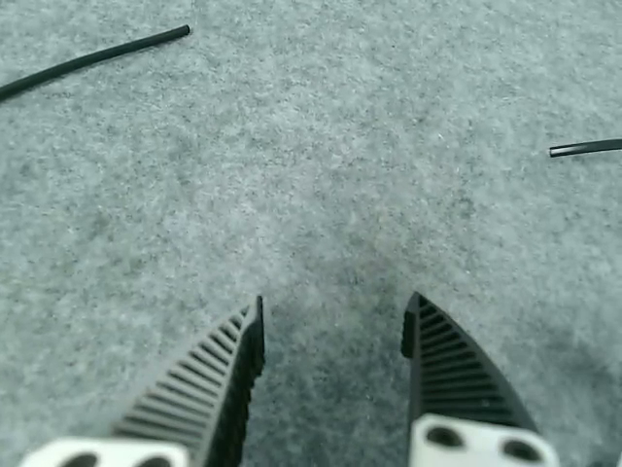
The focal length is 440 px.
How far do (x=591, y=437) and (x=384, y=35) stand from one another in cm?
22.1

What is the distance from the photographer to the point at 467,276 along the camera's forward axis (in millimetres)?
194

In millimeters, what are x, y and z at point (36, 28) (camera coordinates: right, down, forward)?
(-123, -92, 196)

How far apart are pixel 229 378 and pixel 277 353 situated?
7.0 cm

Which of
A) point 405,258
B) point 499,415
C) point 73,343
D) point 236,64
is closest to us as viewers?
point 499,415

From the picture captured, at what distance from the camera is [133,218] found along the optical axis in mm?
169

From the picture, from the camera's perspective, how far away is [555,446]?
0.171m

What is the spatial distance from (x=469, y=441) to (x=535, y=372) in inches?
5.25

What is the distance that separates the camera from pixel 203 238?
0.172 m

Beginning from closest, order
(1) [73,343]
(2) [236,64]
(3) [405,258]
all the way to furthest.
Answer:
1. (1) [73,343]
2. (3) [405,258]
3. (2) [236,64]

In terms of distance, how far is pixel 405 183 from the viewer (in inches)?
8.21

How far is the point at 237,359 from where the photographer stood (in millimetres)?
98

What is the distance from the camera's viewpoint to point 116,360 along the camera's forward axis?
0.147 metres

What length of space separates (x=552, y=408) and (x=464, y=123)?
0.471 feet

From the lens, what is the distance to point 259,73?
216 millimetres

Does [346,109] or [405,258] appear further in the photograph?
[346,109]

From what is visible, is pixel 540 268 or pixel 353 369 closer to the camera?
pixel 353 369

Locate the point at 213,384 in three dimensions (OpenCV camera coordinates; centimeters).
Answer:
(-2.0, 3.1, 9.1)

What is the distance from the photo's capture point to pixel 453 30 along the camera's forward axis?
270 mm

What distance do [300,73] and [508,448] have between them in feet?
0.640

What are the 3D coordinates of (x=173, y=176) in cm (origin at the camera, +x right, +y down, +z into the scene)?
(-5.6, -2.4, 18.0)

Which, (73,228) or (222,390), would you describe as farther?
(73,228)

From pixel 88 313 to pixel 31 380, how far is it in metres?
0.026
